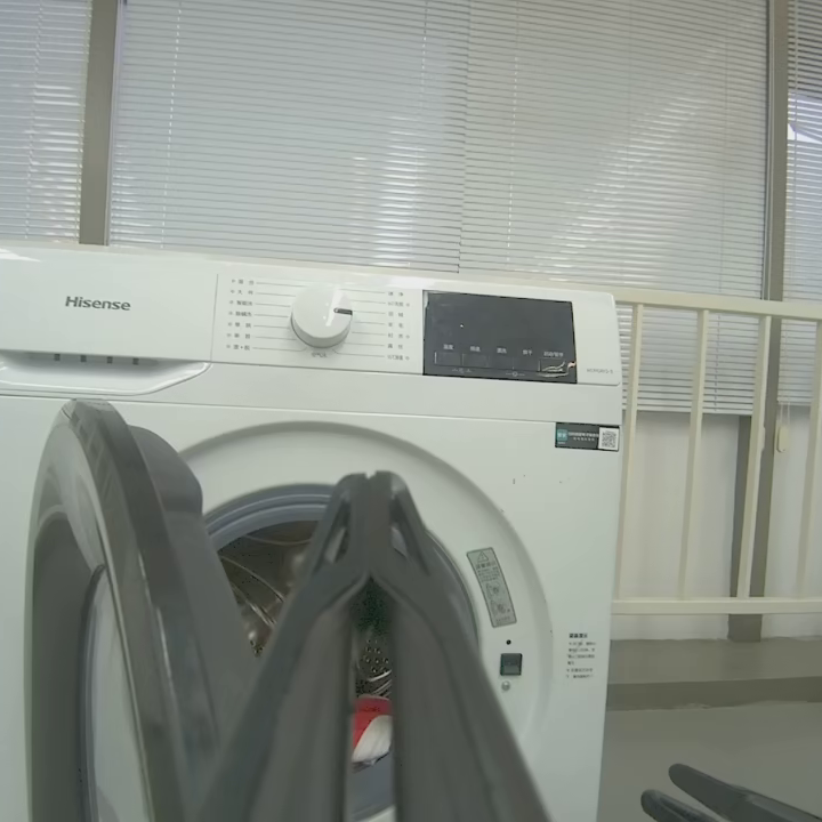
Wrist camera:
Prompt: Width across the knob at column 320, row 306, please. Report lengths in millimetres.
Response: around 52 millimetres

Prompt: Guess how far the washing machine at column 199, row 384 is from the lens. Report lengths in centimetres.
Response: around 47.4 centimetres

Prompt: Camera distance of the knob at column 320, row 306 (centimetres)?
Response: around 48.1 centimetres

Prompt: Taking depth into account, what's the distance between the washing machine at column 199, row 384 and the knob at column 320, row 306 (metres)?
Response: around 0.124 metres

